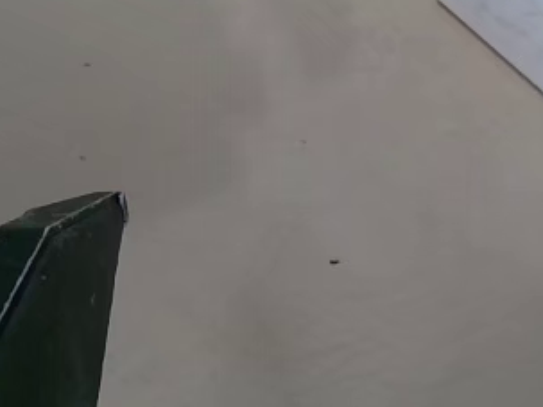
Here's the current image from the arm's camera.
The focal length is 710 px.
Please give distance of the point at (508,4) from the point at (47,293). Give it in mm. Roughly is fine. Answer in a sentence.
distance from the point at (508,4) to the point at (47,293) is roughly 156mm
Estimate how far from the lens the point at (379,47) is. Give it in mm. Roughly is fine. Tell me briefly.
The point at (379,47) appears at a camera distance of 202mm.
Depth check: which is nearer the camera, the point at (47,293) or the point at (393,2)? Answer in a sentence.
Between the point at (47,293) and the point at (393,2), the one that comes first in depth is the point at (47,293).
